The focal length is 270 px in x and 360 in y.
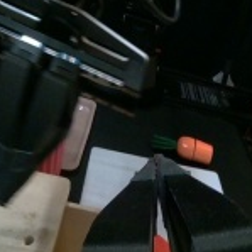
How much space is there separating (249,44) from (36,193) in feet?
2.562

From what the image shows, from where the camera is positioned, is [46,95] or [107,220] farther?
[46,95]

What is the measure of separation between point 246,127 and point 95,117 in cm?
42.6

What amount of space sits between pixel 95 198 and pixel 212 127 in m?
0.370

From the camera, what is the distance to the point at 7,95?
168mm

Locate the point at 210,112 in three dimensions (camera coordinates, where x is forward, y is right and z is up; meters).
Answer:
(0.720, 0.236, 0.028)

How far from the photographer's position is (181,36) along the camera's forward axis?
838 mm

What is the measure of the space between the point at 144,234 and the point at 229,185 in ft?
1.641

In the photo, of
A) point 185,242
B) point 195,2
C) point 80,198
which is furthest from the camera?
point 195,2

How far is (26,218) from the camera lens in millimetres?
260

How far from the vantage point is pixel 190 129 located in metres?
0.650

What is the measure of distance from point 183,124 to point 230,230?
601 mm

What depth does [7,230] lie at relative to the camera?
248mm

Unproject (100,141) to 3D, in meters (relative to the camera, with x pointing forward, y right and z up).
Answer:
(0.557, -0.051, -0.024)

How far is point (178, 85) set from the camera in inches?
31.86

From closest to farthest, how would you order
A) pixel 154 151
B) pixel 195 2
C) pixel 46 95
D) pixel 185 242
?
pixel 185 242 < pixel 46 95 < pixel 154 151 < pixel 195 2

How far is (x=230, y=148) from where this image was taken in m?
0.623

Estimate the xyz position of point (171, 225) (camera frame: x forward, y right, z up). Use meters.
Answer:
(0.106, 0.019, -0.031)

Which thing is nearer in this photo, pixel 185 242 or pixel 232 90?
pixel 185 242

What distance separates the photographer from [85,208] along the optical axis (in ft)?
0.981

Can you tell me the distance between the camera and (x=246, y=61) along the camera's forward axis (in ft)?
2.781

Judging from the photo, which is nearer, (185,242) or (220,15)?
(185,242)
